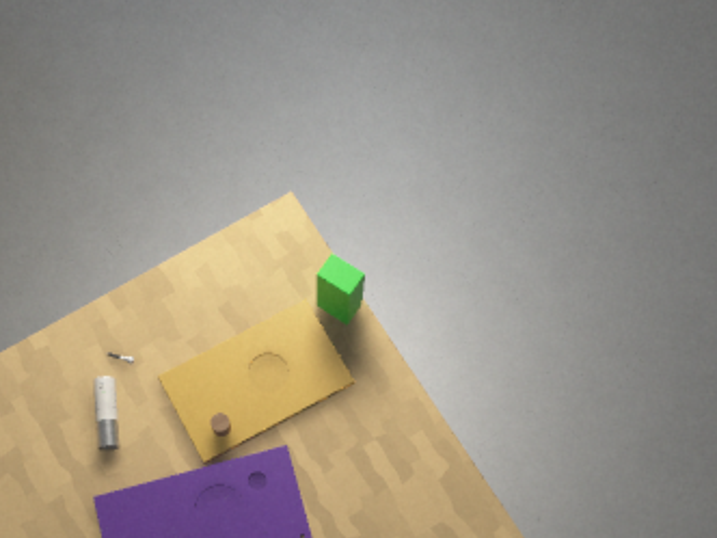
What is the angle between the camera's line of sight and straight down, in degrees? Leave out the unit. 22
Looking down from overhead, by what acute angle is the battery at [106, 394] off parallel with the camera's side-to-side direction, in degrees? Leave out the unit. 82
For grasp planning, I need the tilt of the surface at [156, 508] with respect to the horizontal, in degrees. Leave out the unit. 0
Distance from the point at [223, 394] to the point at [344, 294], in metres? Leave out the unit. 0.16
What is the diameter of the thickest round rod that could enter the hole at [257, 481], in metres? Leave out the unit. 0.02
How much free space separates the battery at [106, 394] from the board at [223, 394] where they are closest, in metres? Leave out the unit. 0.04
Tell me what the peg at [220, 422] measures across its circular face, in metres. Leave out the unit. 0.02
